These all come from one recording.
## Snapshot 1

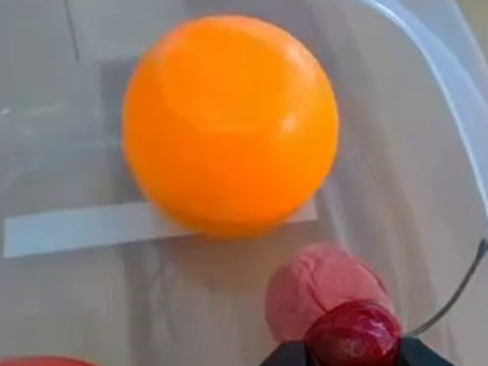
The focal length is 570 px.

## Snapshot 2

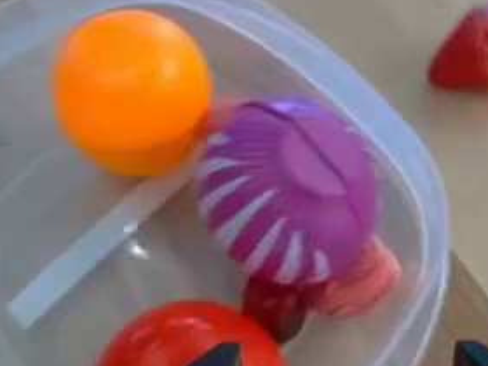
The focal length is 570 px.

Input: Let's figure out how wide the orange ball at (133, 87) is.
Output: 5.0 centimetres.
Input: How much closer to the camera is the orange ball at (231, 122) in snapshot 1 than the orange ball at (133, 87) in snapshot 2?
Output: 4.5 centimetres.
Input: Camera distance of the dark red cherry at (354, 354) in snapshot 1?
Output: 9.7 centimetres.
